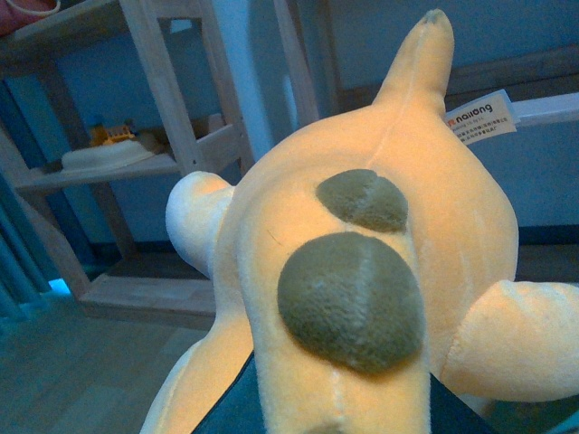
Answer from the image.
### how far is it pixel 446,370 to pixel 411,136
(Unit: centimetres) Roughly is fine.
9

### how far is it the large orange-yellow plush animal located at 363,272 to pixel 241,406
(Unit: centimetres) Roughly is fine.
3

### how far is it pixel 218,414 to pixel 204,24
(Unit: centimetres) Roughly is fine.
91

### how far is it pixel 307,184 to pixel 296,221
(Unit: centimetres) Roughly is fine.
1

